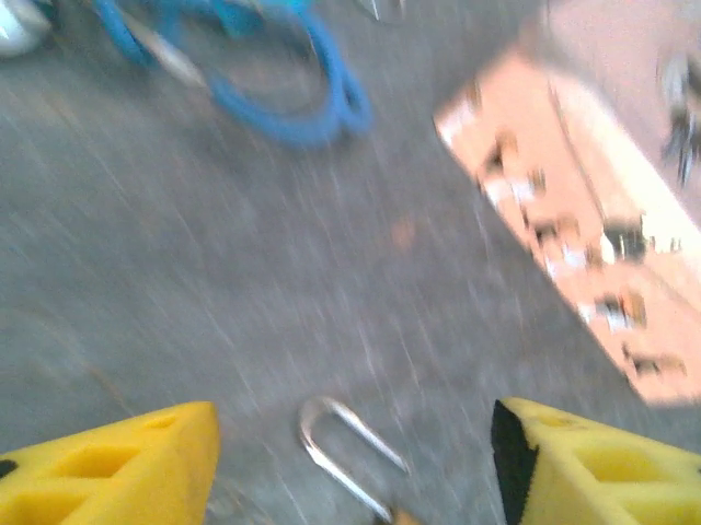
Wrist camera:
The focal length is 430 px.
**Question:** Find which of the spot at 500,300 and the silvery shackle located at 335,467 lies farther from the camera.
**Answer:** The spot at 500,300.

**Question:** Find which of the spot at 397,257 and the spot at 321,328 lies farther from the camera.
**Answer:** The spot at 397,257.

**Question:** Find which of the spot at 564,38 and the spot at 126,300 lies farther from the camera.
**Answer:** The spot at 564,38.

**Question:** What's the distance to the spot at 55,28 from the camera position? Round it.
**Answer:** 18 centimetres.

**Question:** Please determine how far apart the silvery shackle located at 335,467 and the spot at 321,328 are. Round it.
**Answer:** 6 centimetres.

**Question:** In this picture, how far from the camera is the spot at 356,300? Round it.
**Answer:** 20 centimetres.

